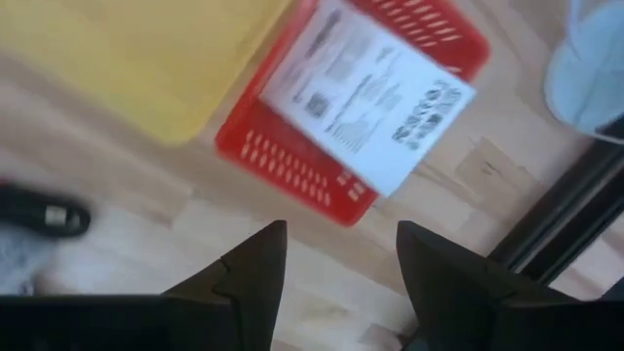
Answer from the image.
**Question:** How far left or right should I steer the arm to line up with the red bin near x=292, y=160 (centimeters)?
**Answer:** Left: 2.6 centimeters.

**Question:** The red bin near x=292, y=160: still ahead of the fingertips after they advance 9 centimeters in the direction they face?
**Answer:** Yes.

